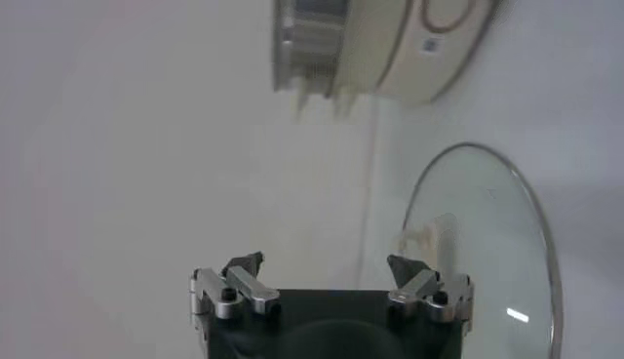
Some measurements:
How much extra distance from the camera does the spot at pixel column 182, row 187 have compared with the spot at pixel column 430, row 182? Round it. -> 28 cm farther.
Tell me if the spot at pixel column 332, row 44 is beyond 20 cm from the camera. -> Yes.
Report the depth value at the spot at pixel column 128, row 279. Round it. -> Roughly 71 cm.
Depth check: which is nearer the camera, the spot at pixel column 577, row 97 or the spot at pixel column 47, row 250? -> Looks like the spot at pixel column 577, row 97.
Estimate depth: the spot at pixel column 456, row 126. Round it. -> I'd say 38 cm.
